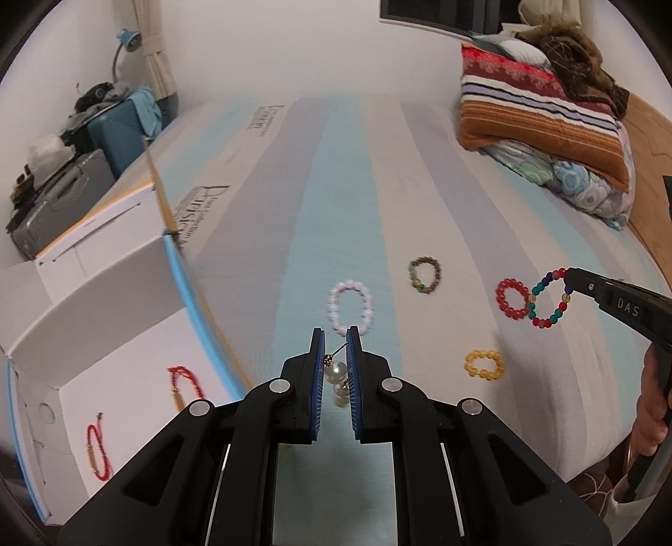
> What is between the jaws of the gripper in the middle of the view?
Something with pearl-like beads
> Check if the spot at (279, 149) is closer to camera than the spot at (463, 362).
no
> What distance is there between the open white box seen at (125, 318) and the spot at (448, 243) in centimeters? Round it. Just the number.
50
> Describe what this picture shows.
Two black grippers work over a bed with a striped sheet, where several bead bracelets lie beside an open white box holding two red cord pieces, with folded bedding and luggage in the background.
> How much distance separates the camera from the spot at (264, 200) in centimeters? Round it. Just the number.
48
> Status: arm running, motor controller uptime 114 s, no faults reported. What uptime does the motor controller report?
114 s
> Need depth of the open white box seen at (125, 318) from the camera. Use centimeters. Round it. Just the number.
25
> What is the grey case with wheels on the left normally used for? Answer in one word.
Travel
